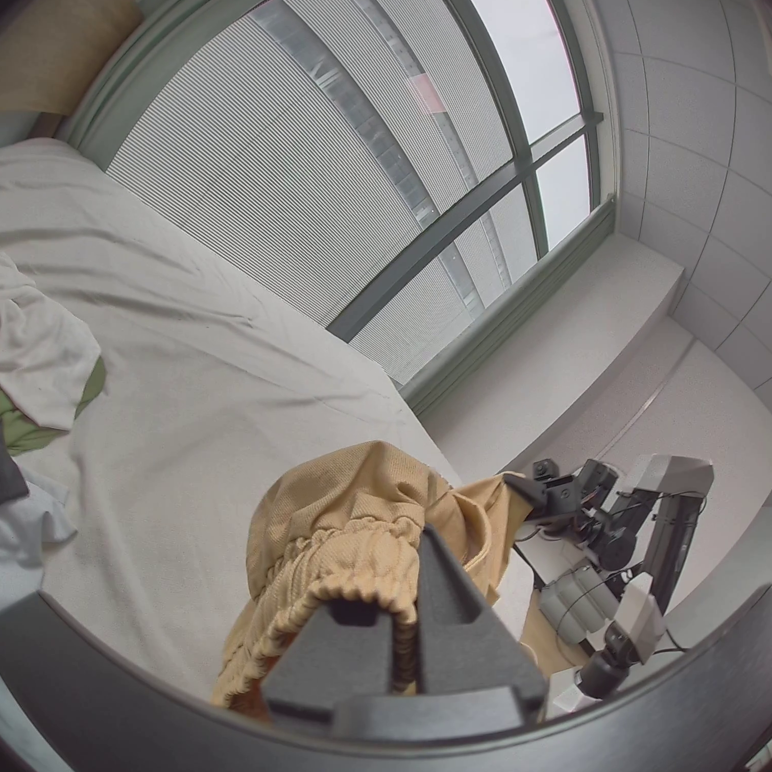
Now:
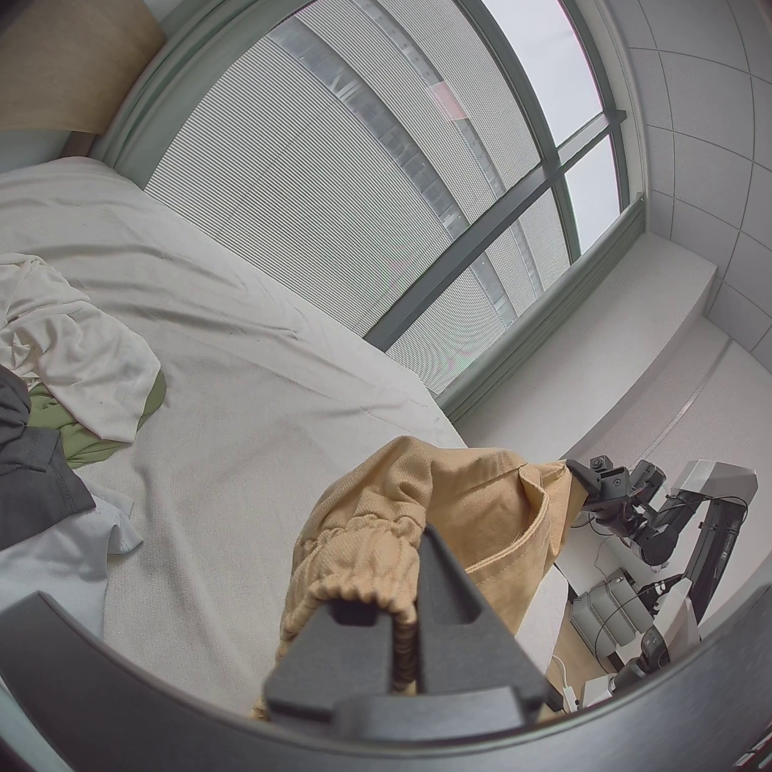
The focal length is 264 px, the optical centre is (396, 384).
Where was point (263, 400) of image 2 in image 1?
[208, 388]
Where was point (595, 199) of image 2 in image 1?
[565, 197]
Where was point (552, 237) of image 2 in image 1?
[522, 232]
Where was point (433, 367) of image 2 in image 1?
[397, 358]
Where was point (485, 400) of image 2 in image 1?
[450, 392]
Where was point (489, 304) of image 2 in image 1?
[457, 296]
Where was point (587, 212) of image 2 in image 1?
[557, 209]
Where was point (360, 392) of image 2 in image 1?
[317, 382]
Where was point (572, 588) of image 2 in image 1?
[540, 580]
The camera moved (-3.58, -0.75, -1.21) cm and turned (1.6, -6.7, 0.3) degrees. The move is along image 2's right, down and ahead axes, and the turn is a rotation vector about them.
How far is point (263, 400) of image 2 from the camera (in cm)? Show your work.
Same point in image 1: (208, 388)
Lens distortion: too large to triangulate
Estimated depth ≈ 42.7 cm
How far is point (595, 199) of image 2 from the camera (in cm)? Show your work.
Same point in image 1: (565, 197)
Lens distortion: too large to triangulate
Estimated depth ≈ 148.3 cm
